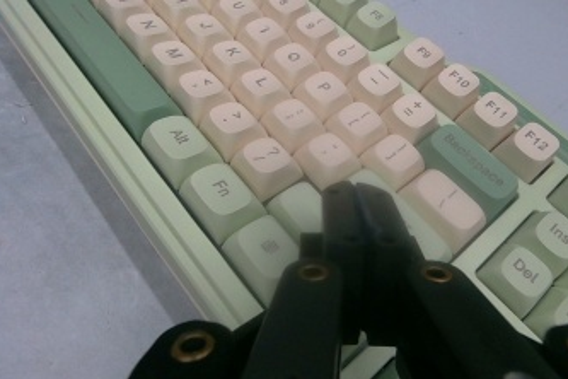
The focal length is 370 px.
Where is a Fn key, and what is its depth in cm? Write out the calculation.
Position in the image: (220, 193)
Edge pixels: (197, 172), (241, 227)
Size in pixels = √((241 - 197)² + (227 - 172)²) = 70 px
Real size ≈ 2.1 cm
Distance = focal length × real size / size in pixels = 370 × 2.1 / 70 = 11.1 cm
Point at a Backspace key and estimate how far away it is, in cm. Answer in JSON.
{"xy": [466, 161], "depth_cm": 12.9}
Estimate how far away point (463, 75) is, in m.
0.149
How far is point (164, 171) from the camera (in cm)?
11.7
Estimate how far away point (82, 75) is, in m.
0.131
